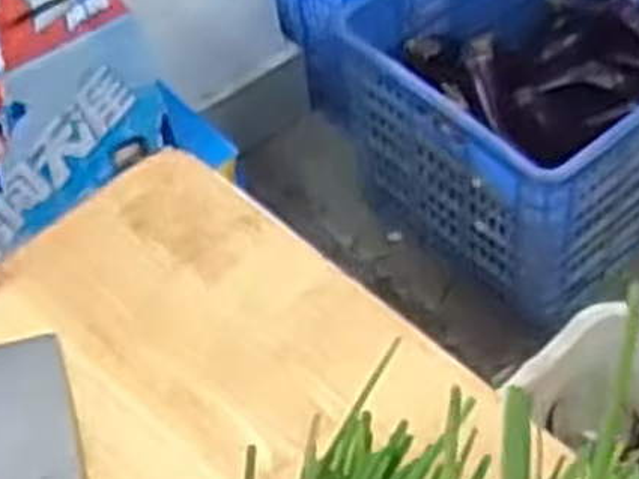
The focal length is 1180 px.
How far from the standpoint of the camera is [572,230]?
1522 mm

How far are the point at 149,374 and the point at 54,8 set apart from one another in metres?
0.597

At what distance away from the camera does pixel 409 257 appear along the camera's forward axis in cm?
181.9

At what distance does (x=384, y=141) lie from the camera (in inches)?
67.26

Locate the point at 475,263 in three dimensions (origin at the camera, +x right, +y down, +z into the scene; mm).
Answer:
(226, 35, 1674)

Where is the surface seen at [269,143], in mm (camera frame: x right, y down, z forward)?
(-75, -156, 2011)

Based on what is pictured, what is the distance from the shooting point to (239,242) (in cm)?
89.5

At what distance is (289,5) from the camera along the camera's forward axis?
6.046 ft

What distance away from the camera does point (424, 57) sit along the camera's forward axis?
169.6 centimetres

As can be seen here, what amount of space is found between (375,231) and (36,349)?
3.443 ft

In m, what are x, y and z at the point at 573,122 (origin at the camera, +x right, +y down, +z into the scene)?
(0.404, -0.185, 1.847)

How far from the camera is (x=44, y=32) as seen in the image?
1303 millimetres

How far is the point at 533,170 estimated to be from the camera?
1.438m

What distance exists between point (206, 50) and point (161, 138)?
0.370m

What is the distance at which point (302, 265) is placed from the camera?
0.874 metres
